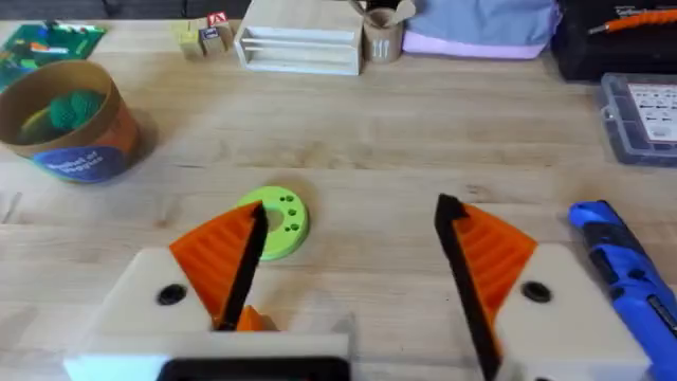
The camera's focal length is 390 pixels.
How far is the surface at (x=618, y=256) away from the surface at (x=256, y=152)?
43.1 centimeters
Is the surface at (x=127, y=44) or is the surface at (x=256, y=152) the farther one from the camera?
The surface at (x=127, y=44)
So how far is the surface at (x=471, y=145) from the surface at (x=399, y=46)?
19.8 centimeters
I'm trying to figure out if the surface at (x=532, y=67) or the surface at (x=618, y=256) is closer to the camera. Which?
The surface at (x=618, y=256)
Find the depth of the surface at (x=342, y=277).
42.5 centimeters
